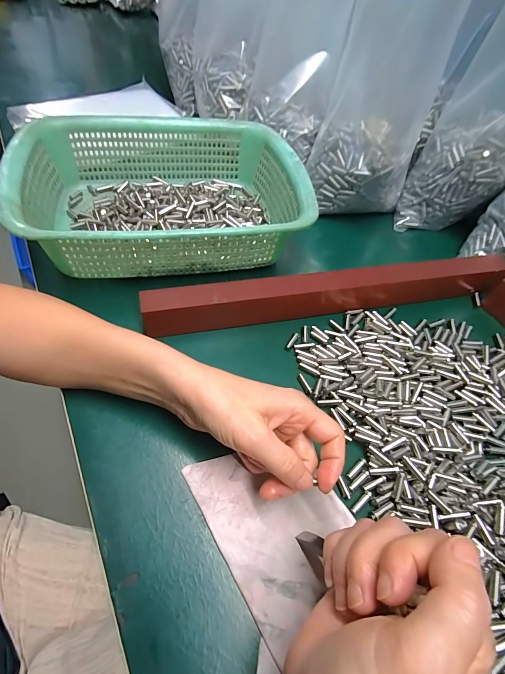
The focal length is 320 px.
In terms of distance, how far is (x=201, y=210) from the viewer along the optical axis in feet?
1.242

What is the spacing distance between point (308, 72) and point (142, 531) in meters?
0.530

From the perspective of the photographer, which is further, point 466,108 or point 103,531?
point 466,108

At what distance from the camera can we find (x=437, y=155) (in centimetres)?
43.4

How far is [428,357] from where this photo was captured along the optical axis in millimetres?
316

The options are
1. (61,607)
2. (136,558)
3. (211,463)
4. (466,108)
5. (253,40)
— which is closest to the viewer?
(136,558)

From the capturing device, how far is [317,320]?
1.118 ft

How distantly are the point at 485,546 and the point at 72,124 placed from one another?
1.831 ft

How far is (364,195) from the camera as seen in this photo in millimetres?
436

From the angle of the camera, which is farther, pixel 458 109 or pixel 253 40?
pixel 253 40

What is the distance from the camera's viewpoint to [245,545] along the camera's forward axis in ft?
0.660

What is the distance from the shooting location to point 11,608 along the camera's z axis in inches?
10.48

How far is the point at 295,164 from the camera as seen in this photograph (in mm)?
388

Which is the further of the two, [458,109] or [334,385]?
[458,109]

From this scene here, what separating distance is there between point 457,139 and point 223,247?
1.046ft

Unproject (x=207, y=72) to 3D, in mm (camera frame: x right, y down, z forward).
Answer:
(-71, -395, 526)

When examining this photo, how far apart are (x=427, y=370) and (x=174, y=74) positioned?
2.154 ft

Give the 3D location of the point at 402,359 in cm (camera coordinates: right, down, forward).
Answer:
(14.3, 2.5, 31.5)

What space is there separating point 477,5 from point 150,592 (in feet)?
2.124

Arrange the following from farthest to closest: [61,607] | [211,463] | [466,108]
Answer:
1. [466,108]
2. [61,607]
3. [211,463]

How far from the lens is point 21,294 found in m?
0.257

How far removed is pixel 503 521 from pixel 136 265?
14.32 inches

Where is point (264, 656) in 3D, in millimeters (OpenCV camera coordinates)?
(7, 187, 167)
